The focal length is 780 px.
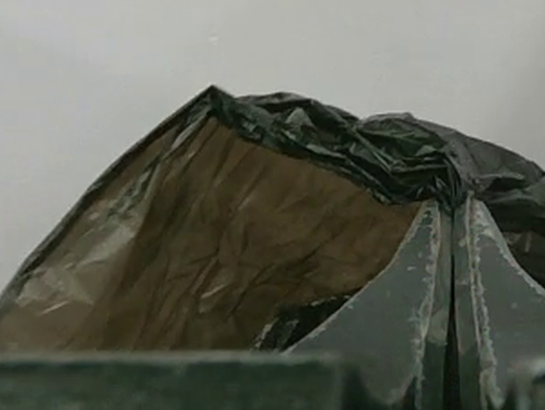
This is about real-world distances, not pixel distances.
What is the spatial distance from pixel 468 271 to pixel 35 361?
74 millimetres

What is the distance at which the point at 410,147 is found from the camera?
0.162m

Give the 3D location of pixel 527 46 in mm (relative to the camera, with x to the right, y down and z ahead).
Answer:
(176, -110, 517)

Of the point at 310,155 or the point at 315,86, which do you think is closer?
the point at 310,155

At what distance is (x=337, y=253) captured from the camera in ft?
0.574

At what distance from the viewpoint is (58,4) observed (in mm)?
554

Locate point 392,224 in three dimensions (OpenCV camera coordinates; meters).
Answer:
(0.026, 0.004, 0.168)

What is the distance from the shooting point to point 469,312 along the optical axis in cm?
9.1

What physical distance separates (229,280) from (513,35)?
0.399 meters

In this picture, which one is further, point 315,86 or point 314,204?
point 315,86

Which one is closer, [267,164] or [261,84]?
[267,164]

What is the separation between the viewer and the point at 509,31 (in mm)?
515

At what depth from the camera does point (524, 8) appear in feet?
1.663

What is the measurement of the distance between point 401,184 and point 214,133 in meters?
0.045

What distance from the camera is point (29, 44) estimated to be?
56.9cm

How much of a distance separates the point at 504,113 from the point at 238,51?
191mm

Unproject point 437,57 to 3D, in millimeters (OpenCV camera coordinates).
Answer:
(114, -102, 531)

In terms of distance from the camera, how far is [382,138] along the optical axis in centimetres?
16.7

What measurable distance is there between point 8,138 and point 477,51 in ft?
1.093

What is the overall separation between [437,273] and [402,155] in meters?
0.063

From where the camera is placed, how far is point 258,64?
1.811 feet
